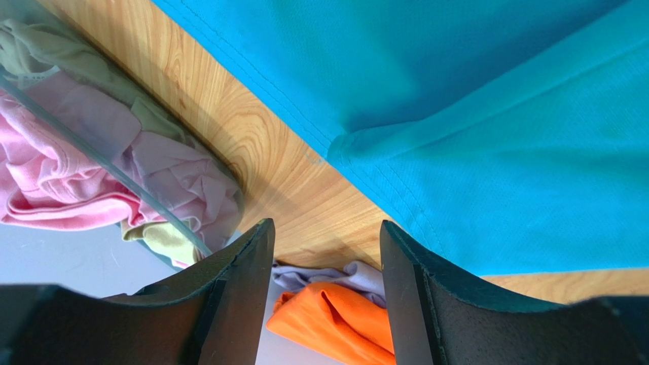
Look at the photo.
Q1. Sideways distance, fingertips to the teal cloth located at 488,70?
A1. Should be 6.1 centimeters right.

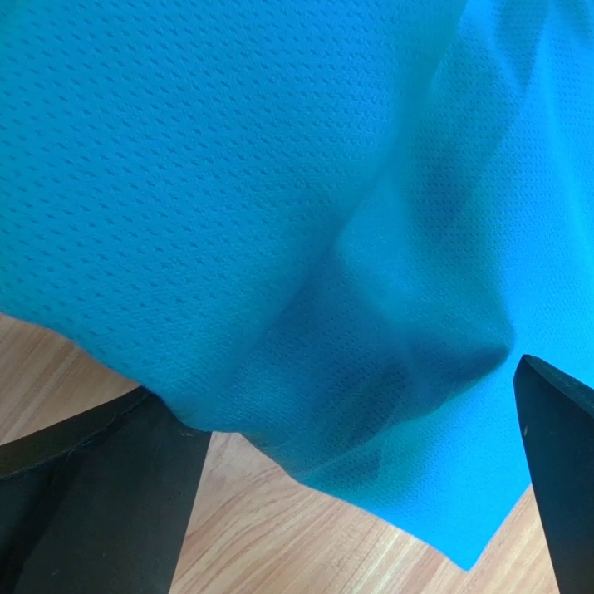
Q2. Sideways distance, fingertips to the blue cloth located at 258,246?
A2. Should be 1.8 centimeters left.

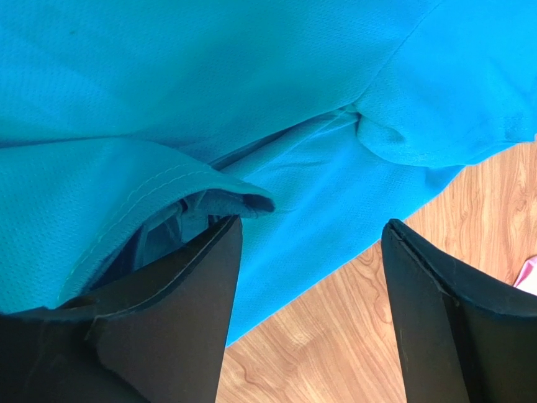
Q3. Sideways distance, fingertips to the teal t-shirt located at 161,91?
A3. Should be 5.8 centimeters left.

